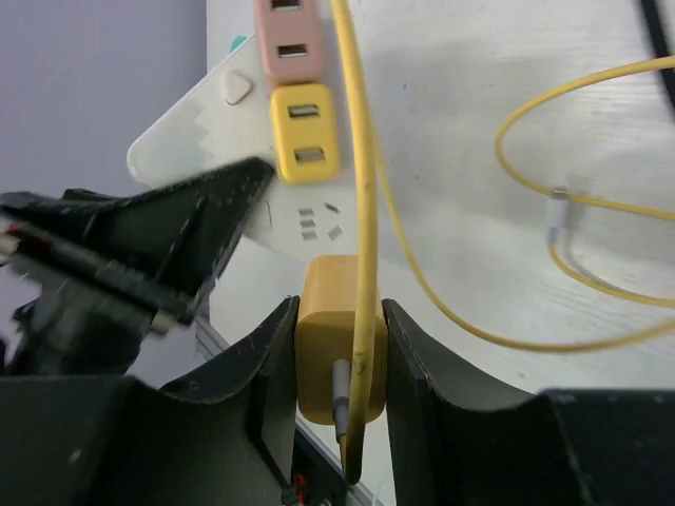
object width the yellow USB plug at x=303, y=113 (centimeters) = 2.5
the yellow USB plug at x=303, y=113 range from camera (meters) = 0.168
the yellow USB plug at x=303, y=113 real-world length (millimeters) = 39
